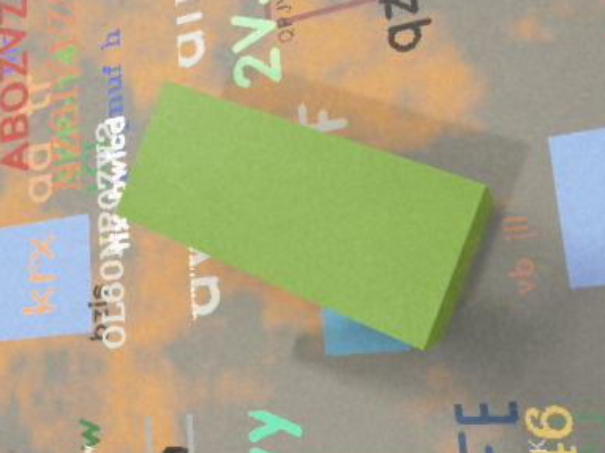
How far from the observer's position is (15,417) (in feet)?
0.70

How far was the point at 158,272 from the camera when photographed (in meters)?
0.20

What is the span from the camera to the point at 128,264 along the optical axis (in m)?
0.20

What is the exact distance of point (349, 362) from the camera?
0.17m

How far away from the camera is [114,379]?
0.20 m

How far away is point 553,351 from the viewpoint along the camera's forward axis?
146mm

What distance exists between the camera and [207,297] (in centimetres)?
18.8

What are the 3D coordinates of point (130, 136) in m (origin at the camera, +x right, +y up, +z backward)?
(-0.060, 0.032, -0.206)

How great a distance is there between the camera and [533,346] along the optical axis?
0.487 ft

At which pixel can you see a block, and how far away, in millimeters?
[308,212], 147 millimeters

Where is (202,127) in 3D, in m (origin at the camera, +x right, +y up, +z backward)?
(-0.028, 0.028, -0.162)

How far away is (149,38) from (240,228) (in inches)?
3.68
